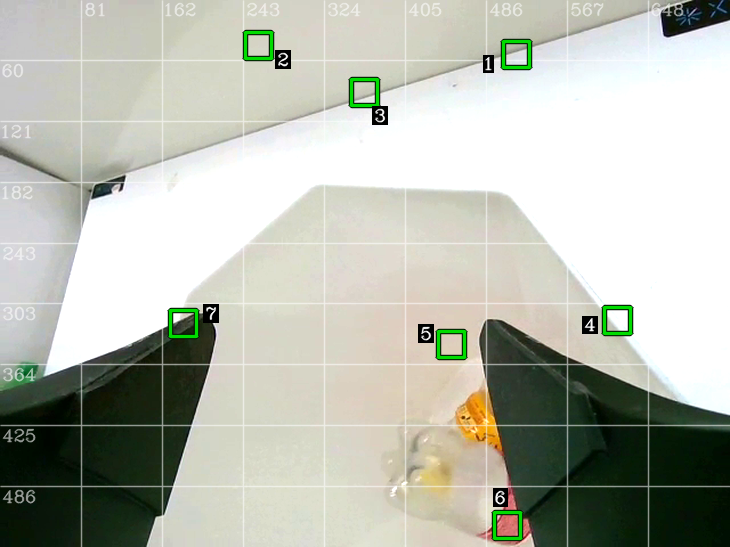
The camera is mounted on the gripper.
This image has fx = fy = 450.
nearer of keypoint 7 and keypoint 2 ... keypoint 7
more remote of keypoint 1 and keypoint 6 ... keypoint 1
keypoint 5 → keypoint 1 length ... 33.6 centimetres
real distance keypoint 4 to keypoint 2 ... 48.8 centimetres
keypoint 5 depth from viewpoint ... 44.6 centimetres
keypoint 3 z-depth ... 59.3 centimetres
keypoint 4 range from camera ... 37.9 centimetres
